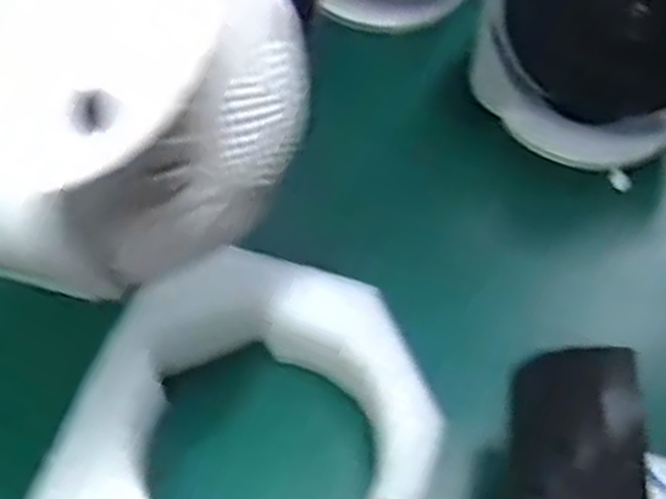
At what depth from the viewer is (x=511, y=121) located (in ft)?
1.385

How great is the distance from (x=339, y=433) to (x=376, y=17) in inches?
8.26

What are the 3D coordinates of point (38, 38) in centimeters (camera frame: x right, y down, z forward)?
(-5.9, -4.2, 19.2)

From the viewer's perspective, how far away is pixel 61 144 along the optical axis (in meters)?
0.186

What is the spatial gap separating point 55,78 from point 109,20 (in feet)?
0.051

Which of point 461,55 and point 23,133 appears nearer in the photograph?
point 23,133

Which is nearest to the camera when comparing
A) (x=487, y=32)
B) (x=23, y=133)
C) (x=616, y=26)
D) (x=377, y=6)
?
(x=23, y=133)

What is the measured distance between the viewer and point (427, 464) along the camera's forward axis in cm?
31.2

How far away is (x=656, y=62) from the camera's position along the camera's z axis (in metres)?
0.367

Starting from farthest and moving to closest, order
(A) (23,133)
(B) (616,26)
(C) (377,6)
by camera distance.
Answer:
(C) (377,6)
(B) (616,26)
(A) (23,133)

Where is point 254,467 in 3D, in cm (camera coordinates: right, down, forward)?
(-3.0, 8.3, 35.8)

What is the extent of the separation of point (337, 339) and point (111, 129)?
16.3 centimetres

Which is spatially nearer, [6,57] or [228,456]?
[6,57]

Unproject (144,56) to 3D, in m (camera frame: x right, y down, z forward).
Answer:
(-0.037, -0.038, 0.189)

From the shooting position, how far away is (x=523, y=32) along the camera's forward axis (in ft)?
1.210

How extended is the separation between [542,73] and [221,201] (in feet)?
0.643

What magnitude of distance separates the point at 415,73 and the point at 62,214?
281mm

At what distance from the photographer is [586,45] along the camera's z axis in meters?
0.365

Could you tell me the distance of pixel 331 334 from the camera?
13.15 inches

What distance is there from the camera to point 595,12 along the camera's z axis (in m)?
0.356

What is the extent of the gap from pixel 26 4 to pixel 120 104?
1.16 inches

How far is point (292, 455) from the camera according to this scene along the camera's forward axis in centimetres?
35.8

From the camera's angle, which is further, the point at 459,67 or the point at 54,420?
the point at 459,67
